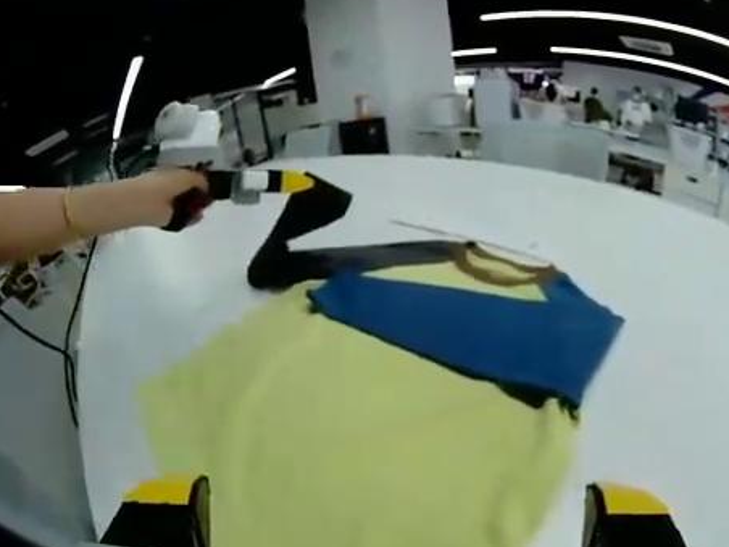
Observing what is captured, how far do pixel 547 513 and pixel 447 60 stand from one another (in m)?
3.760

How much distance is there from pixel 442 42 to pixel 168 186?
11.750 ft

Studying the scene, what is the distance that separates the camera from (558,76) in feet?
16.171

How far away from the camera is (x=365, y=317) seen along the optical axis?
0.346 meters

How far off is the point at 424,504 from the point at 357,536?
4.5 centimetres

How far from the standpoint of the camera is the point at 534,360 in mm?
248

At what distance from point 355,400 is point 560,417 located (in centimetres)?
15.5

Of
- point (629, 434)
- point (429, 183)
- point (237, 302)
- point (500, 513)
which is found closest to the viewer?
point (500, 513)

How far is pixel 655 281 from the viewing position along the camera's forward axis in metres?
0.330

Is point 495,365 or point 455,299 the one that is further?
point 455,299

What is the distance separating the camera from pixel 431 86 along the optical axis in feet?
9.612

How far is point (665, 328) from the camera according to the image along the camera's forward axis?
0.252 meters

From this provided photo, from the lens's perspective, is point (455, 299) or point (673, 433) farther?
point (455, 299)

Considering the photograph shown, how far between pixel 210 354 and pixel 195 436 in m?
0.113

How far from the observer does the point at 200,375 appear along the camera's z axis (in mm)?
307

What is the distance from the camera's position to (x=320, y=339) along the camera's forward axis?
329 mm

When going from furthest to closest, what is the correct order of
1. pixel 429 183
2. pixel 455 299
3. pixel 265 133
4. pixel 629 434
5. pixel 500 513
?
pixel 265 133, pixel 429 183, pixel 455 299, pixel 629 434, pixel 500 513

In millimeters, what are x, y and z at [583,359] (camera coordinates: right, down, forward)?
(182, 66, 238)

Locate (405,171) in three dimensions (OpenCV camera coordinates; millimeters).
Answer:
(121, -315, 1018)

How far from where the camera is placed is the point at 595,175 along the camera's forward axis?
2.721 feet

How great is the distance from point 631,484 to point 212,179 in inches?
17.57

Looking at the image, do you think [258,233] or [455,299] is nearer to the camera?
[455,299]

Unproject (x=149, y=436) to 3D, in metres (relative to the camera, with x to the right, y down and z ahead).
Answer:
(-0.201, 0.138, 0.241)
